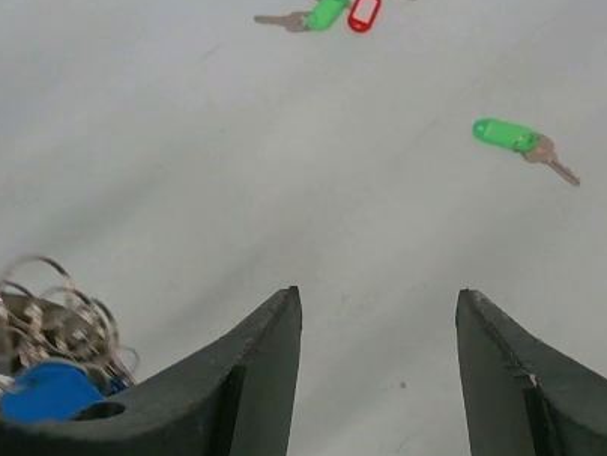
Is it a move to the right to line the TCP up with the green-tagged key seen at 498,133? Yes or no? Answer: yes
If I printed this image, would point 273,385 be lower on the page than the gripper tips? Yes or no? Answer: Yes.
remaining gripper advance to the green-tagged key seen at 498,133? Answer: Still 25.6 cm.
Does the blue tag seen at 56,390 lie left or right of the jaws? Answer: Looks like left.
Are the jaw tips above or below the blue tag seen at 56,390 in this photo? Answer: In the photo, the jaw tips are above the blue tag seen at 56,390.
